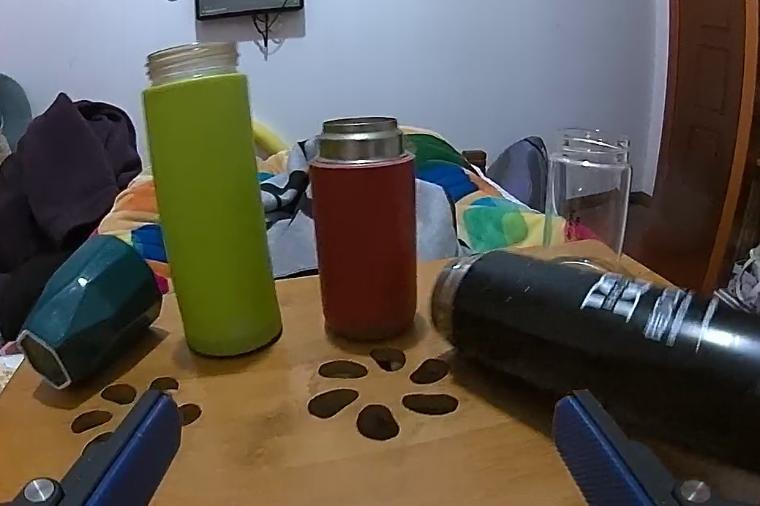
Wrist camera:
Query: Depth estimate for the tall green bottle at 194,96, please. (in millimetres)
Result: around 202 mm
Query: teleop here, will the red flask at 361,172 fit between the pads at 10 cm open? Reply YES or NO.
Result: YES
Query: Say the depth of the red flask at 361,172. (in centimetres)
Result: around 22.7 cm
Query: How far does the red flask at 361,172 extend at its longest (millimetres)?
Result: around 129 mm
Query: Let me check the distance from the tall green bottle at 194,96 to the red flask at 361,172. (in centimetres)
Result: around 9.4 cm
